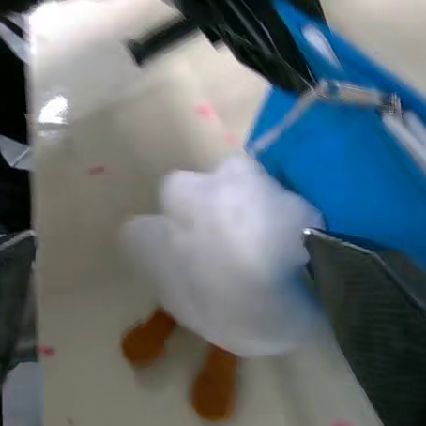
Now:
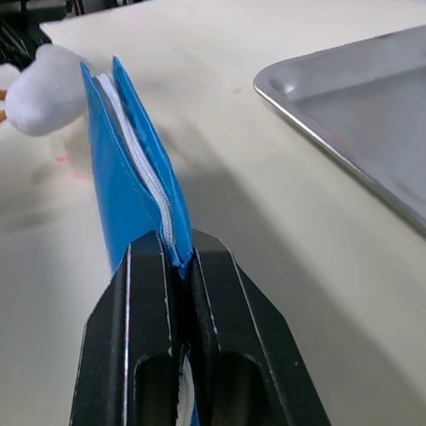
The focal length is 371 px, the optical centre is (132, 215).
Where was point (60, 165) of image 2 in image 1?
[204, 119]
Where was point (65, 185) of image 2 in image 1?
[223, 153]
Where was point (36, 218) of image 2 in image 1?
hidden
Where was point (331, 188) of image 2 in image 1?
out of view
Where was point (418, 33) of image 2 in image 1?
out of view
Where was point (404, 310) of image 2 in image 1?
out of view
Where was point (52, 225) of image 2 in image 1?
hidden
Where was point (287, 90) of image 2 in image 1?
out of view
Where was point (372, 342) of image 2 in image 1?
out of view
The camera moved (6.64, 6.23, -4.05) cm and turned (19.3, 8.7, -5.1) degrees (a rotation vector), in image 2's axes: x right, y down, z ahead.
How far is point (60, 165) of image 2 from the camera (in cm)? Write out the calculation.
Same point in image 1: (204, 119)
Lens distortion: small
Without the rotation = (204, 119) rotated by (-19.3, -8.7, 5.1) degrees = (148, 251)
Shift in x = 148 − 60 = 88 px
Pixels from centre = 148 − 132 = 16 px
Depth = (focal length × move right − pixels from centre × move ahead) / shift = (371 × 6.64 − 16 × (-4.05)) / 88 = (2463.44 − (-64.8)) / 88 = 2528.24 / 88 = 28.7 cm
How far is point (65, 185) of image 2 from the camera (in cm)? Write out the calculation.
Same point in image 1: (223, 153)
Lens distortion: small
Without the rotation = (223, 153) rotated by (-19.3, -8.7, 5.1) degrees = (164, 285)
Shift in y = 285 − 185 = 100 px
Pixels from centre = 285 − 215 = 70 px
Depth = (focal length × move down − pixels from centre × move ahead) / shift = (371 × 6.23 − 70 × (-4.05)) / 100 = (2311.33 − (-283.5)) / 100 = 2594.83 / 100 = 25.9 cm
